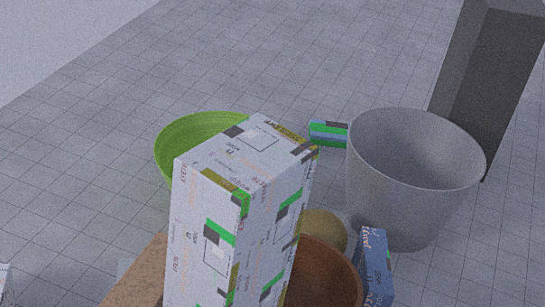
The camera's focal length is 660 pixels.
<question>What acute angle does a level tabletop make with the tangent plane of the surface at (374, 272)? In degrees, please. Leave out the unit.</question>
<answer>0</answer>
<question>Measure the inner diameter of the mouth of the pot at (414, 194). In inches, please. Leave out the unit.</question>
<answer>5</answer>
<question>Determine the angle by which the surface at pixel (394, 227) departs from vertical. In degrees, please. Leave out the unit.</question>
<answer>12</answer>
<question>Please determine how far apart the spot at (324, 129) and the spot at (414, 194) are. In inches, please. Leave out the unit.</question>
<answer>9</answer>
